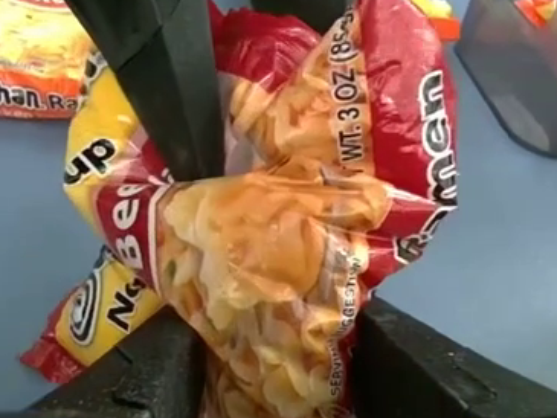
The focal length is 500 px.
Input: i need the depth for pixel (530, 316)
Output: Around 20.1 centimeters.
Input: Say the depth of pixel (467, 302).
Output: It's 19.9 centimeters away.
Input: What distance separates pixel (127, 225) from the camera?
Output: Pixel (127, 225) sits about 9.5 centimeters away.
